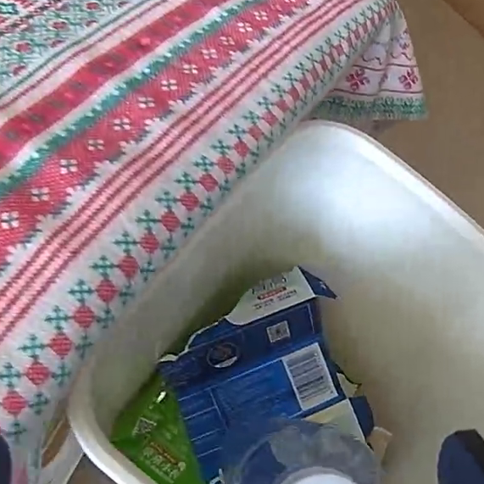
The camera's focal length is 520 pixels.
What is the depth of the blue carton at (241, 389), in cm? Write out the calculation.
Real span ≈ 12.1 cm
Endpoints: (181, 415), (329, 353)
Apparent span = √((329 - 181)² + (415 - 353)²) = 160 px
Depth = focal length × real span / apparent span = 520 × 12.1 / 160 = 39.3 cm
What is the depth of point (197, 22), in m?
0.224
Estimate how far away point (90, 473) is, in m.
0.424
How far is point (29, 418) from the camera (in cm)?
14.2
